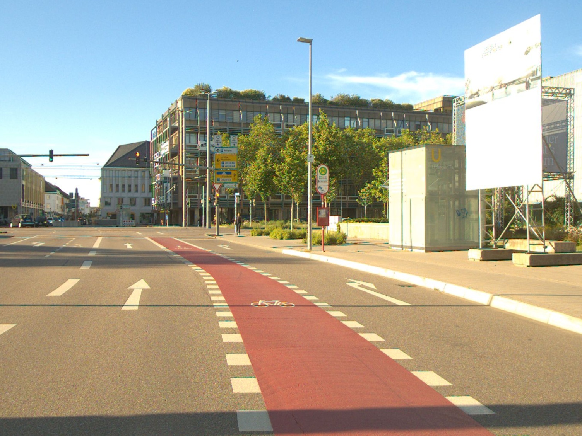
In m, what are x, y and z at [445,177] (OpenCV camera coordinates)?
(6.32, -1.58, 25.60)

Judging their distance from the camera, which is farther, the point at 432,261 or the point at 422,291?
the point at 432,261

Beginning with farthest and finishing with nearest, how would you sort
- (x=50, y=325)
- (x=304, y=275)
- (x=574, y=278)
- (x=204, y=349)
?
1. (x=304, y=275)
2. (x=574, y=278)
3. (x=50, y=325)
4. (x=204, y=349)

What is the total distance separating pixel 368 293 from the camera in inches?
497

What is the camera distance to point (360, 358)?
6.82 m

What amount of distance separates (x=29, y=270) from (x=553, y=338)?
1337 centimetres

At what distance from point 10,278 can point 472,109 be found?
50.3ft

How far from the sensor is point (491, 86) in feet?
66.8

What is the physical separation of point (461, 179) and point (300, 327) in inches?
731

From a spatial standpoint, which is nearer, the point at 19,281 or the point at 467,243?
the point at 19,281

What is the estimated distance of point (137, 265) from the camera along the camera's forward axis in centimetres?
1870

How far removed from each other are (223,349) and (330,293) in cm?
580

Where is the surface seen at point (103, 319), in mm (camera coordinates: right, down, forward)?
(-2743, 1413, 9139)

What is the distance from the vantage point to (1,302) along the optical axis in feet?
34.2

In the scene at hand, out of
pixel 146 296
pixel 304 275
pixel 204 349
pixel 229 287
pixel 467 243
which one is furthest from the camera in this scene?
pixel 467 243

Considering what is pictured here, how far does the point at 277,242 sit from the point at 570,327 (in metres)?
25.6

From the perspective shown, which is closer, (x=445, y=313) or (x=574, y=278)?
(x=445, y=313)

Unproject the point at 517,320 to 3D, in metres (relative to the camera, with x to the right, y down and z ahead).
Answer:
(3.53, 1.52, 9.78)

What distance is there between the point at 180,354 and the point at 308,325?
243cm

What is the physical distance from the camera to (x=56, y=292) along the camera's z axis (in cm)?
1209

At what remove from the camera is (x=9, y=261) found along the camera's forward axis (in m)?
19.3

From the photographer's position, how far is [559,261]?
1852 cm

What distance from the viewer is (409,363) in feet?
22.2
